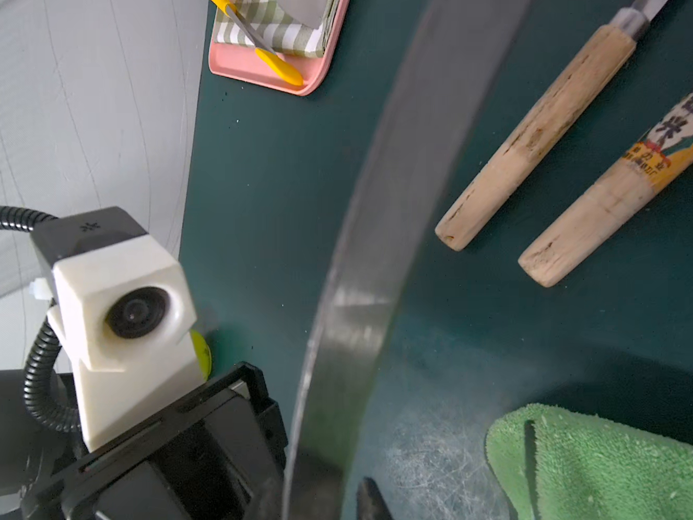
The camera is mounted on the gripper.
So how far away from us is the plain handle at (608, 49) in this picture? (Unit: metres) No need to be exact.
0.18 metres.
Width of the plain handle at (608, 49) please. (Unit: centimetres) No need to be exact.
2 centimetres.
